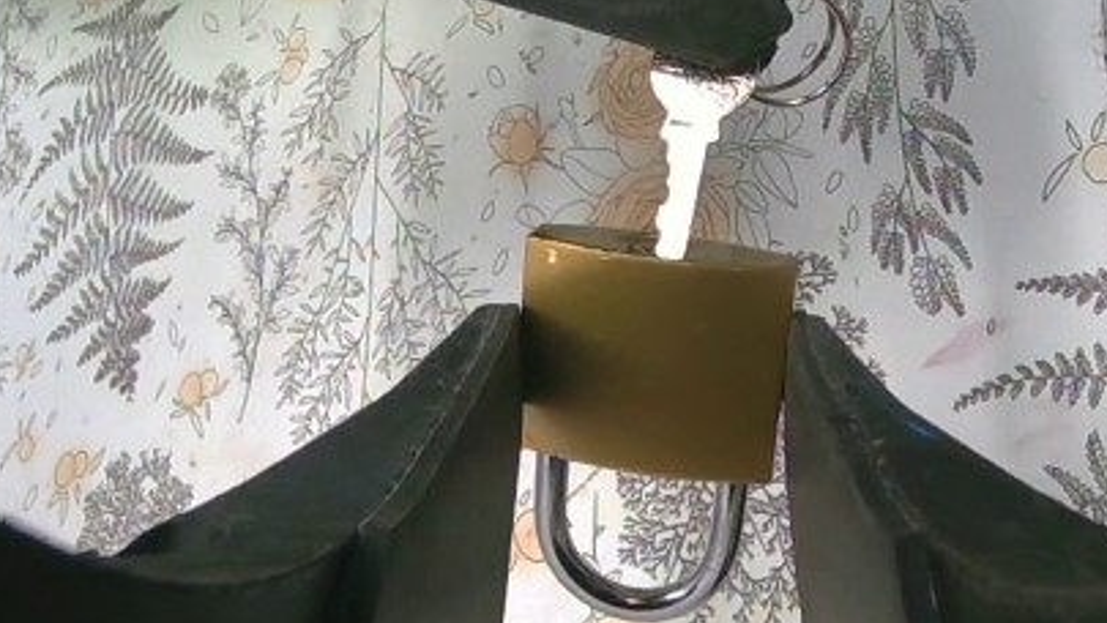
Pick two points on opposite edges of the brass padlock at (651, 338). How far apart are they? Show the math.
True span ≈ 2.9 cm
Edge pixels: (636, 470), (661, 261)
Span in the image = √((661 - 636)² + (470 - 261)²) = 210 px
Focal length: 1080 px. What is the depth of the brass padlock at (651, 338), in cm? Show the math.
Depth = focal length · true span / span in the image = 1080 · 2.9 / 210 = 14.9 cm
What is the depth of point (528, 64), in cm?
30.0
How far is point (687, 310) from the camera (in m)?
0.141
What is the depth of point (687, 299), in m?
0.141
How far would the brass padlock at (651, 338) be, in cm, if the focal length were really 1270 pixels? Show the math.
Depth = focal length · true span / span in the image = 1270 · 2.9 / 210 = 17.5 cm
